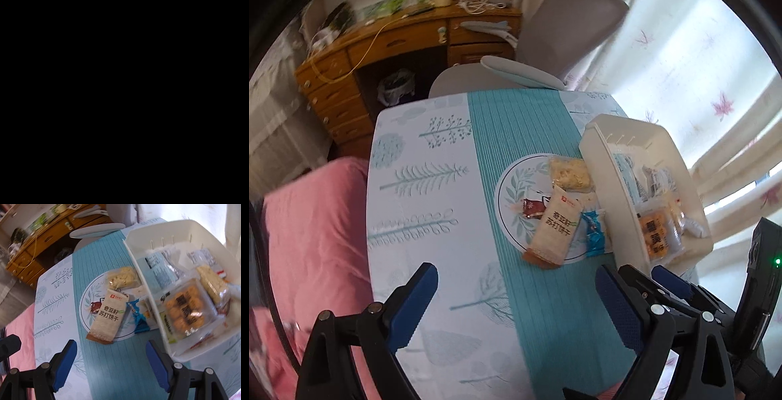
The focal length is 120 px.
From the camera, how far is the white plastic bin at pixel (141, 244)?
[1] 9 inches
[2] 19 inches
[3] 13 inches
[3]
From this vantage point, how far off is the blue wrapper at pixel (139, 316)?
[1] 10 inches
[2] 20 inches
[1]
What's the extra depth of the spot at pixel (108, 322) beyond the orange biscuit pack at pixel (185, 309)? Give it in inches.
3 inches
